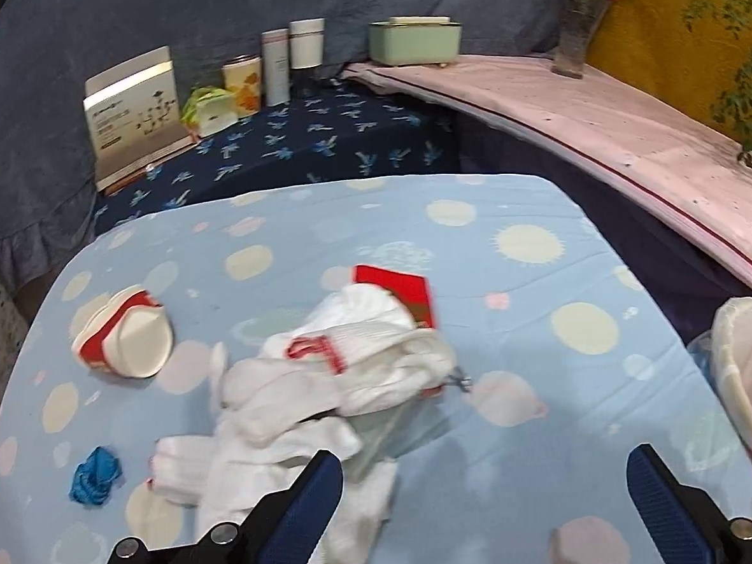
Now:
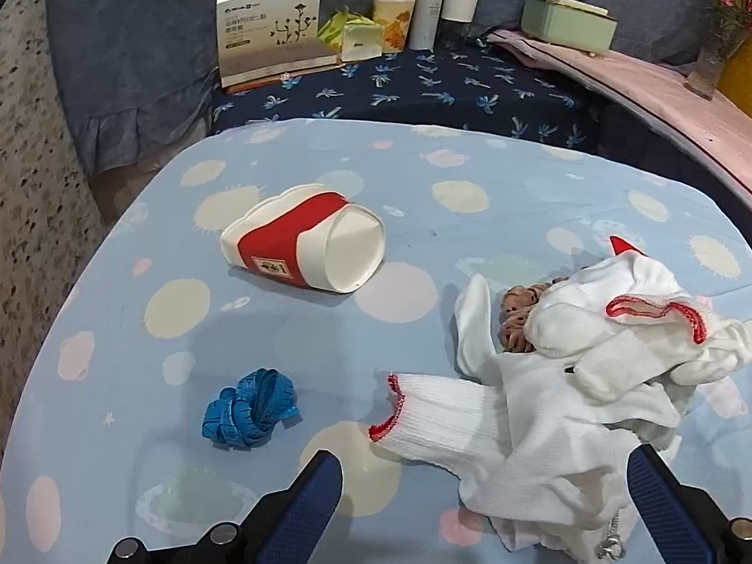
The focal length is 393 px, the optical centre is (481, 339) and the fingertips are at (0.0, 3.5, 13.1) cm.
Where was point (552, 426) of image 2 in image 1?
[219, 471]
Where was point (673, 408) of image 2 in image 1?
[351, 439]
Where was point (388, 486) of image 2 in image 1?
[174, 526]
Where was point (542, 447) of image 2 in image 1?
[215, 490]
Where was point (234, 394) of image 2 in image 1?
[83, 468]
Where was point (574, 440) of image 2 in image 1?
[245, 480]
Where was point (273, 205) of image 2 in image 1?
[102, 314]
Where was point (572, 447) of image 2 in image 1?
[243, 487]
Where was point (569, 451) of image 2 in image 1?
[241, 491]
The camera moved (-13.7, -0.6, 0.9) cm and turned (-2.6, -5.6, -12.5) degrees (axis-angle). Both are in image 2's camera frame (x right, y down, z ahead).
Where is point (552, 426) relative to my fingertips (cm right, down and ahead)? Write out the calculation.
Match in image 1: (219, 471)
Lens distortion: too large to triangulate
Depth by eye ~ 14.1 cm
Right of the camera = (x - centre x) * depth / focal length = (552 - 481) * 14.1 / 393 = 2.5 cm
Down from the camera = (y - centre y) * depth / focal length = (426 - 339) * 14.1 / 393 = 3.1 cm
Offset = (right, down, depth) - fingertips = (2.5, 3.1, 14.1) - (0.0, 3.5, 13.1) = (2.5, -0.4, 1.0) cm
Is that point where the fingertips would close? maybe
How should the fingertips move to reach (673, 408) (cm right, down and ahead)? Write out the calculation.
Match in image 1: (351, 439)
Lens distortion: too large to triangulate
Depth by eye ~ 15.8 cm
Right of the camera ~ 8.6 cm
Down from the camera ~ 3.1 cm
Offset = (right, down, depth) - fingertips = (8.6, 3.1, 15.8) - (0.0, 3.5, 13.1) = (8.6, -0.4, 2.7) cm
Is that point where the fingertips would close? no
